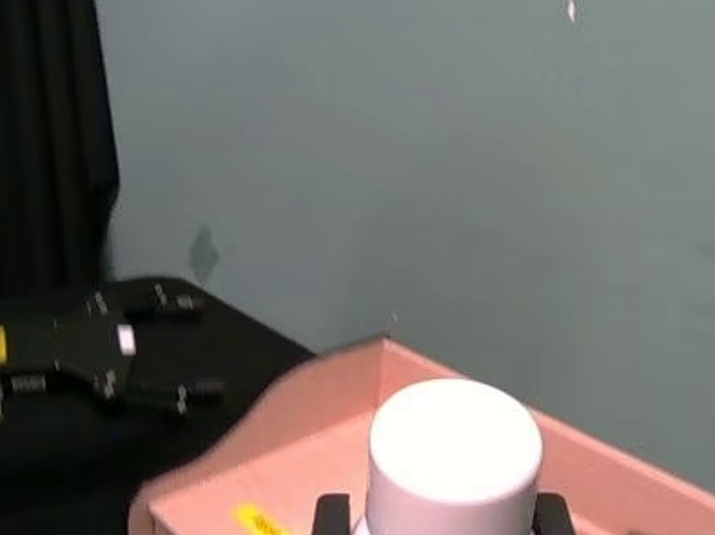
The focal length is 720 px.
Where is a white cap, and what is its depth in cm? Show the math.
Position in the image: (454, 450)
Edge pixels: (368, 475), (537, 484)
Span in pixels = √((537 - 368)² + (484 - 475)²) = 169 px
Physical span ≈ 3.1 cm
Depth = focal length · physical span / span in pixels = 720 · 3.1 / 169 = 13.2 cm
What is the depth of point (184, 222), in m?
0.938
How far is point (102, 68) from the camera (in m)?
0.993
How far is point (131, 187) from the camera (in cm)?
102.1
